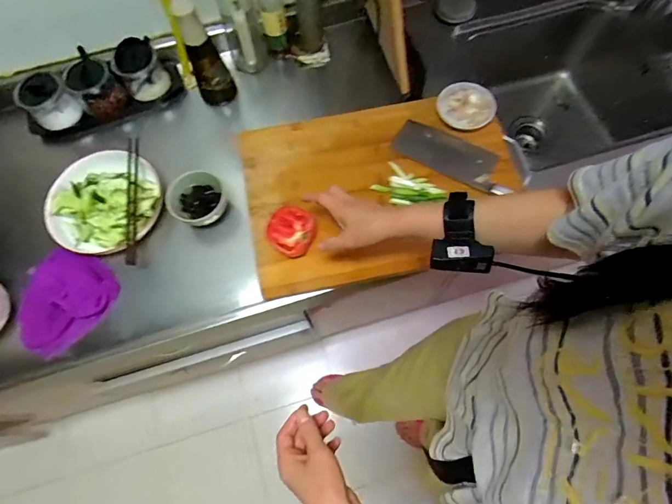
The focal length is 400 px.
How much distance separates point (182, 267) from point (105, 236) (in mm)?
135

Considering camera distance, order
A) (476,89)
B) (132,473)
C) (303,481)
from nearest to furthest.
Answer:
(303,481) < (476,89) < (132,473)

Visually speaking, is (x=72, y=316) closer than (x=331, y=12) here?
Yes

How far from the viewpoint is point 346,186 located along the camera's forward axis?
717 millimetres

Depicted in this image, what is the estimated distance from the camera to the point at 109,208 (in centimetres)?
69.3

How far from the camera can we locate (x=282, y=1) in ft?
2.611

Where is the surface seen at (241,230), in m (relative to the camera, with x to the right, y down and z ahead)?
(-0.175, -0.040, 0.753)

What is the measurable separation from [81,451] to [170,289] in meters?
1.015

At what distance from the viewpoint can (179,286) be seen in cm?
71.1

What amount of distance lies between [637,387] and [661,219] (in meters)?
0.114

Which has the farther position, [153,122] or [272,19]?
[153,122]

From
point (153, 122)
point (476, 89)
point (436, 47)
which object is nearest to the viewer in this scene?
point (476, 89)

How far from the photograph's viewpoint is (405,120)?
2.423 ft

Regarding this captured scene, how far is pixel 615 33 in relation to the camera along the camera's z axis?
95.2cm

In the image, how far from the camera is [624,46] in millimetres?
991

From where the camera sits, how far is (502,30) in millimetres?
913

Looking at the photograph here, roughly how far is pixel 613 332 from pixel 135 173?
75.2cm

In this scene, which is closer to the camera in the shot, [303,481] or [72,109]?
[303,481]

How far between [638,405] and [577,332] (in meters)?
0.061

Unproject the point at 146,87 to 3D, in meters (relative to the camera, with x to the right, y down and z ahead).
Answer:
(-0.372, -0.322, 0.791)

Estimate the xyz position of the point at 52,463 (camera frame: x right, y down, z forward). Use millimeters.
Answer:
(-912, 680, 1298)

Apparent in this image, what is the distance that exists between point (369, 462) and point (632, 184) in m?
1.461

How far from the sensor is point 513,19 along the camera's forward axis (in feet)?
2.907
